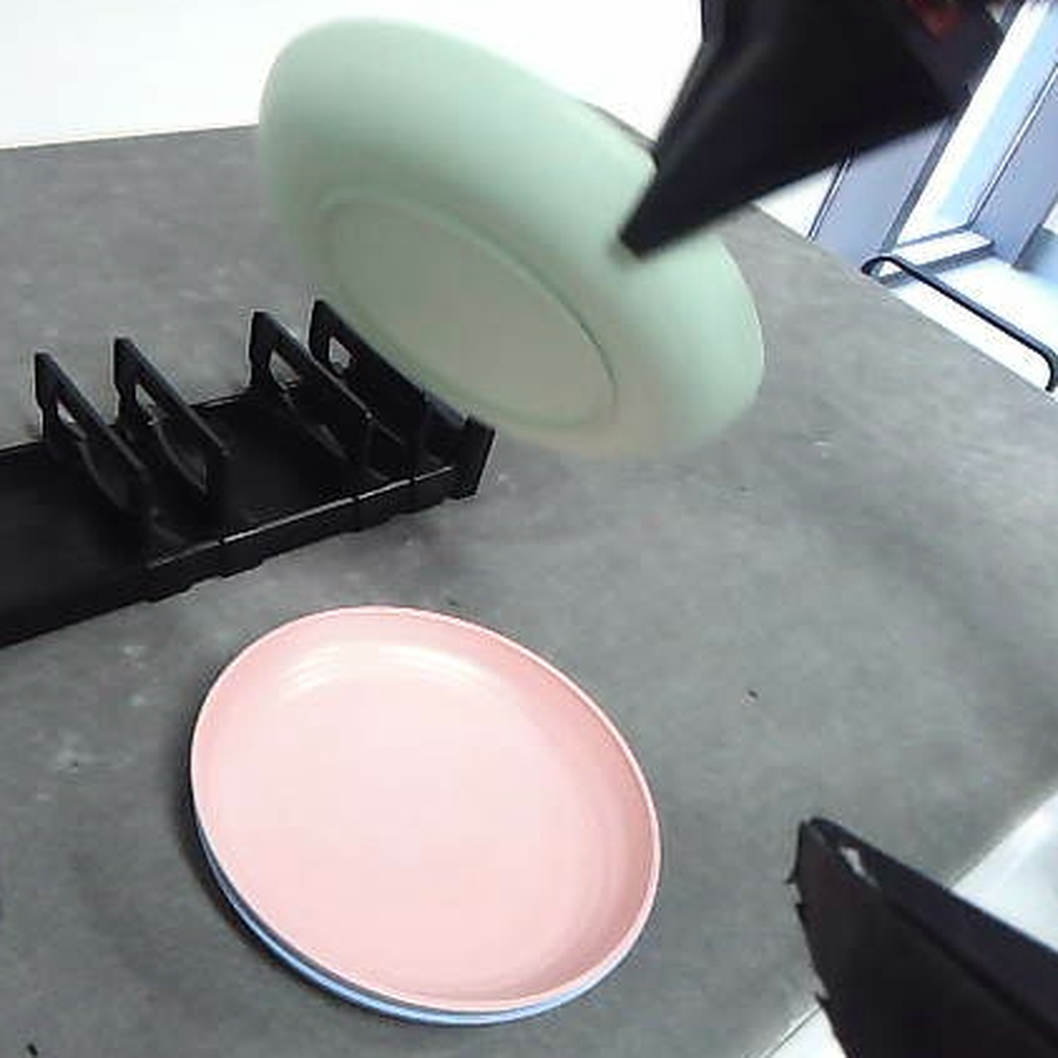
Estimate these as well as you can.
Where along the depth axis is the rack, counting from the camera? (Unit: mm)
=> Depth: 579 mm.
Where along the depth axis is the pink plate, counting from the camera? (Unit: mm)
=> Depth: 500 mm.
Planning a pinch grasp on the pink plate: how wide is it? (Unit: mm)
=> Maybe 200 mm.
